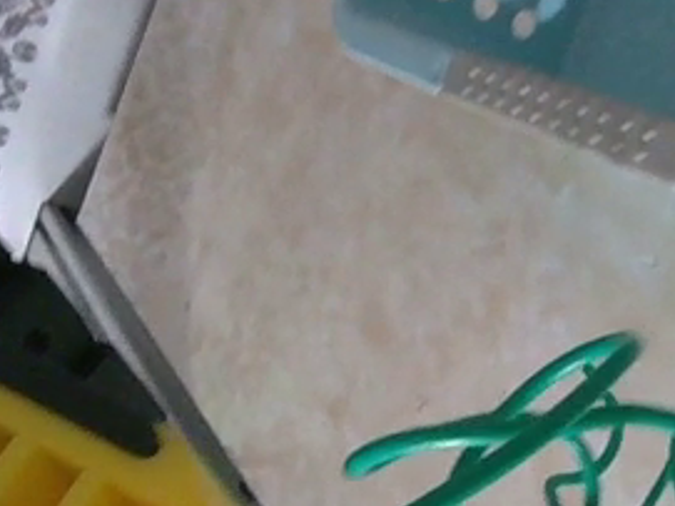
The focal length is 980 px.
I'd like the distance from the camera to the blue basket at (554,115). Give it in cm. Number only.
19.8
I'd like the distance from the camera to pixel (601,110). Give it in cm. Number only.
18.8
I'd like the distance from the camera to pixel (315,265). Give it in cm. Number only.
42.4
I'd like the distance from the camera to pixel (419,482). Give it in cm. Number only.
33.7
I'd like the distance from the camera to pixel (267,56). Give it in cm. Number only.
50.0
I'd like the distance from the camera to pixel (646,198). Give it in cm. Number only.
28.1
